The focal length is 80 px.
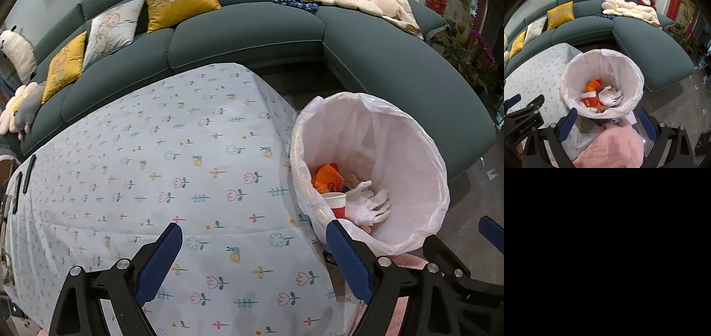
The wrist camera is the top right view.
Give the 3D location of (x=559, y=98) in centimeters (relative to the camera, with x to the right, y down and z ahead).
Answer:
(-15.5, 3.5, 22.0)

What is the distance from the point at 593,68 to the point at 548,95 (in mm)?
226

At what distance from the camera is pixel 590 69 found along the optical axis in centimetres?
35.3

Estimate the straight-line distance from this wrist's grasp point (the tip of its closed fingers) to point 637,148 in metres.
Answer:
0.12

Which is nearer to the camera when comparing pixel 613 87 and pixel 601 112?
pixel 601 112

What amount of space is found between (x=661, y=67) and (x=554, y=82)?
1.797 feet

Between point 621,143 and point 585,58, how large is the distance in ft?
0.99

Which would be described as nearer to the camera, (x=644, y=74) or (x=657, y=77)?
(x=657, y=77)

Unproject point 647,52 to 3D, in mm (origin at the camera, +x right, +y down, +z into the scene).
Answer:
(253, -219, 432)

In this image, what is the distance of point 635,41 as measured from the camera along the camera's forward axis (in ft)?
1.57

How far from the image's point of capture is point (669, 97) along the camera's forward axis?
0.70 metres

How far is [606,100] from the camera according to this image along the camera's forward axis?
1.151ft

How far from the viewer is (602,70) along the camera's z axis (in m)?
0.37

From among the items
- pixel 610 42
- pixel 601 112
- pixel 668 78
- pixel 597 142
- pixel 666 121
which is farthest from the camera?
pixel 610 42

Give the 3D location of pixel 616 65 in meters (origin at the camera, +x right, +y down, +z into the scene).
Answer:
(0.034, -0.086, 0.319)

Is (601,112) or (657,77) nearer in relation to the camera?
(601,112)

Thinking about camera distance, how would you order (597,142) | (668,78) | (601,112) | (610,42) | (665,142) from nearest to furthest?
(665,142) → (597,142) → (601,112) → (668,78) → (610,42)

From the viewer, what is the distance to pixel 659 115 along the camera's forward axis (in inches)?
24.56

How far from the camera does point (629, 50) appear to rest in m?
0.52

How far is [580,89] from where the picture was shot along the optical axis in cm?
35.4

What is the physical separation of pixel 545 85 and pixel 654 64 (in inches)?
21.69

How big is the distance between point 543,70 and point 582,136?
33.4cm

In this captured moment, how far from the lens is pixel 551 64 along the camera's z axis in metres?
0.29

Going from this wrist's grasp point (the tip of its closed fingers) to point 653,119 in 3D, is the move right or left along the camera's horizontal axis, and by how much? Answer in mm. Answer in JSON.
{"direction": "right", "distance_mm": 54}

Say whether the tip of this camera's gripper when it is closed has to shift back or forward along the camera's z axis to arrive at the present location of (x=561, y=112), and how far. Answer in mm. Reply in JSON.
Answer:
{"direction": "forward", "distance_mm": 71}

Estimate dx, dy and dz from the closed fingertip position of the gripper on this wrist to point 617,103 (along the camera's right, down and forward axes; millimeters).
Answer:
(41, 35, 210)

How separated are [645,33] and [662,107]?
28.22 inches
